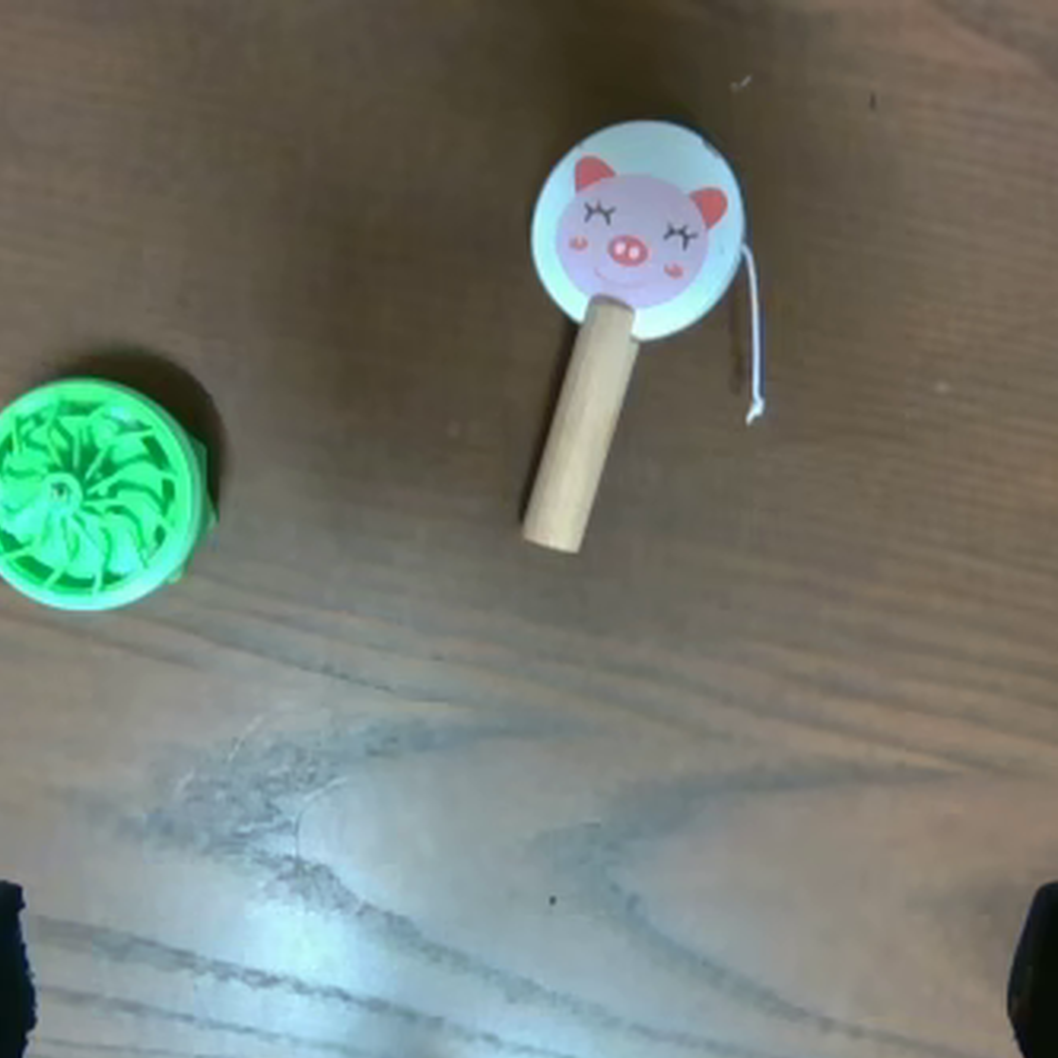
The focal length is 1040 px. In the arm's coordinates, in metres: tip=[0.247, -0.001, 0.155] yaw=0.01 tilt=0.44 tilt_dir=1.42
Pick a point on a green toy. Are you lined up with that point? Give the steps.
Green toy: at (93, 513)
Where the gripper would land: (453, 691)
Offset right in the image ≈ -0.081 m
Offset up in the image ≈ 0.044 m
Image right, in the arm's axes = (cos(yaw), sin(yaw)) = (cos(0.01), sin(0.01)) = (1.000, 0.010)
Image up, in the arm's axes = (-sin(yaw), cos(yaw)) = (-0.010, 1.000)
Move = offset right × image right + offset up × image up = -0.081 × (1.000, 0.010) + 0.044 × (-0.010, 1.000) = (-0.081, 0.043) m
Target = tip + move = (0.247, -0.001) + (-0.081, 0.043) = (0.166, 0.042) m
Length of the move = √((-0.081)² + 0.043²) = 0.092 m
Lined up (within 0.02 m)? 0.092 ≥ 0.02, so no
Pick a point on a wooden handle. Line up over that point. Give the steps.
Wooden handle: at (602, 360)
Where the gripper would land: (453, 691)
Offset right in the image ≈ 0.034 m
Offset up in the image ≈ 0.080 m
Image right, in the arm's axes = (cos(yaw), sin(yaw)) = (cos(0.01), sin(0.01)) = (1.000, 0.010)
Image up, in the arm's axes = (-sin(yaw), cos(yaw)) = (-0.010, 1.000)
Move = offset right × image right + offset up × image up = 0.034 × (1.000, 0.010) + 0.080 × (-0.010, 1.000) = (0.033, 0.080) m
Target = tip + move = (0.247, -0.001) + (0.033, 0.080) = (0.280, 0.079) m
Length of the move = √(0.033² + 0.080²) = 0.087 m
Lined up before moving (within 0.02 m)? 0.087 ≥ 0.02, so no
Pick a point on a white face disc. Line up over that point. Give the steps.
White face disc: at (637, 236)
Where the gripper would land: (453, 691)
Offset right in the image ≈ 0.042 m
Offset up in the image ≈ 0.109 m
Image right, in the arm's axes = (cos(yaw), sin(yaw)) = (cos(0.01), sin(0.01)) = (1.000, 0.010)
Image up, in the arm's axes = (-sin(yaw), cos(yaw)) = (-0.010, 1.000)
Move = offset right × image right + offset up × image up = 0.042 × (1.000, 0.010) + 0.109 × (-0.010, 1.000) = (0.041, 0.109) m
Target = tip + move = (0.247, -0.001) + (0.041, 0.109) = (0.288, 0.108) m
Length of the move = √(0.041² + 0.109²) = 0.116 m
Lined up before moving (within 0.02 m)? 0.116 ≥ 0.02, so no
